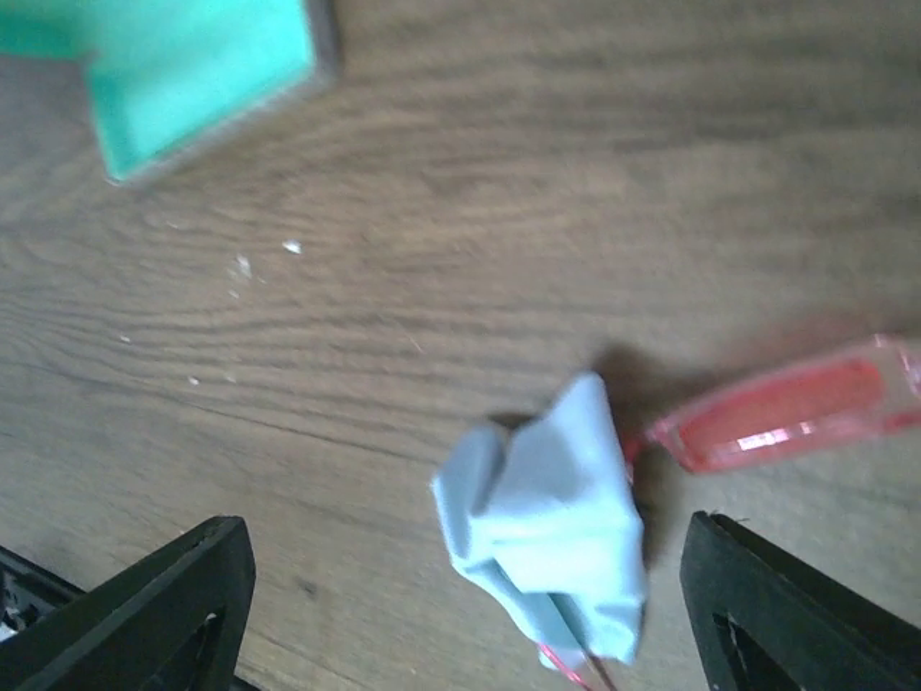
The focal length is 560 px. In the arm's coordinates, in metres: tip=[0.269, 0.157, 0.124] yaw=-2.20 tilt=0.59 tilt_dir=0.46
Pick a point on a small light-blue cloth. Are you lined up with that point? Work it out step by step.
Small light-blue cloth: at (541, 526)
Spot straight below the gripper: (620, 410)
Gap right in the image ≈ -0.014 m
Gap up in the image ≈ -0.031 m
Image right, in the arm's axes = (cos(yaw), sin(yaw)) = (cos(-2.20), sin(-2.20)) = (-0.589, -0.808)
Image up, in the arm's axes = (-sin(yaw), cos(yaw)) = (0.808, -0.589)
Move = gap right · image right + gap up · image up = -0.014 · (-0.589, -0.808) + (-0.031) · (0.808, -0.589) = (-0.017, 0.030) m
Goal = tip + move = (0.269, 0.157) + (-0.017, 0.030) = (0.252, 0.187) m
Distance to move = √((-0.017)² + 0.030²) = 0.034 m
Lined up (within 0.02 m)? 0.034 ≥ 0.02, so no
